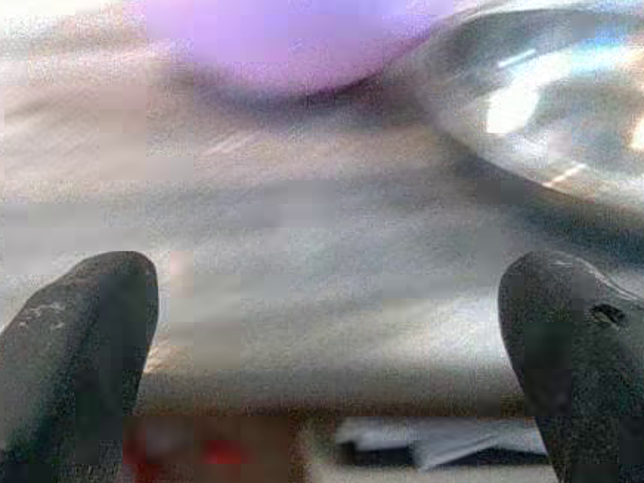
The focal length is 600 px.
1. How far does the surface at x=319, y=49 sit from the steel dish located at x=598, y=102? [m] Round it.
My estimate is 0.11 metres.
2. I'm wondering how far the surface at x=266, y=195 is from the surface at x=25, y=73. [m] Round it.
approx 0.14 metres
3. Give me the difference in range between the steel dish located at x=598, y=102 and the surface at x=584, y=418, the first being farther. [m] Round it.
The gap is 0.15 metres.
4. Give me the range from the camera to the surface at x=319, y=49. [m] Round it.
Looks like 0.21 metres.
5. How far away from the viewer does the surface at x=242, y=195 sit? [m] Round it.
About 0.20 metres.
6. Where along the depth axis is the surface at x=191, y=211, counting from the camera? [m] Round it.
It's roughly 0.19 metres from the lens.
7. Is the surface at x=266, y=195 nearer the camera than the surface at x=25, y=73 is?
yes
